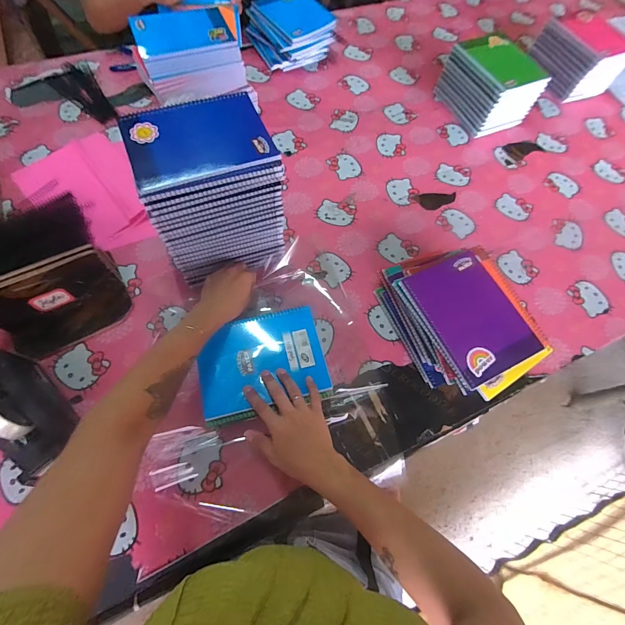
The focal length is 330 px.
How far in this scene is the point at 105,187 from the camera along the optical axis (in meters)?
0.731

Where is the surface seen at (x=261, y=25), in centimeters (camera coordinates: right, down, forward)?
(-14.6, -82.5, 95.7)

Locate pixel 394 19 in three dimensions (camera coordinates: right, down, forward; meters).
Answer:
(0.279, -0.997, 1.134)

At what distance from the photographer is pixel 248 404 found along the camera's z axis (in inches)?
19.96

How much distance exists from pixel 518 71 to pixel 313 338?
82.9 cm

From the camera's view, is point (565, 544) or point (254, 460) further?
point (565, 544)

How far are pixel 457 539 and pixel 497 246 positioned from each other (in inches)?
48.97

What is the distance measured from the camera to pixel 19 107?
837mm

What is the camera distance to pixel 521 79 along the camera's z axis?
0.793 metres

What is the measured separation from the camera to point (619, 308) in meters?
0.694

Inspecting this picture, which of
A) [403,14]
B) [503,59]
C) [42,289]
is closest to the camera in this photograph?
[42,289]

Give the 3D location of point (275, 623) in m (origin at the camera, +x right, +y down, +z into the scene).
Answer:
(-0.024, 0.205, 0.219)

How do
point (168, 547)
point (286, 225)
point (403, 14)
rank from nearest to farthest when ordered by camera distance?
1. point (168, 547)
2. point (286, 225)
3. point (403, 14)

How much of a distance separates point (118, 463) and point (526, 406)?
5.976 ft

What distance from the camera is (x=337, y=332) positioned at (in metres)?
0.642

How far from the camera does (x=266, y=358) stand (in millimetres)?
545

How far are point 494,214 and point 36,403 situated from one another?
0.972m

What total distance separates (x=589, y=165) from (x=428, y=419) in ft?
2.771

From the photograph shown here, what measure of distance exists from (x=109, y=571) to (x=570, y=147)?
4.481 ft

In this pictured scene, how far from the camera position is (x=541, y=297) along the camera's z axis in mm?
711

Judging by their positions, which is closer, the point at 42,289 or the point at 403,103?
the point at 42,289

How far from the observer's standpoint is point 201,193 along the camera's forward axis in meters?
0.471

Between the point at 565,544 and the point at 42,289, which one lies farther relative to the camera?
the point at 565,544
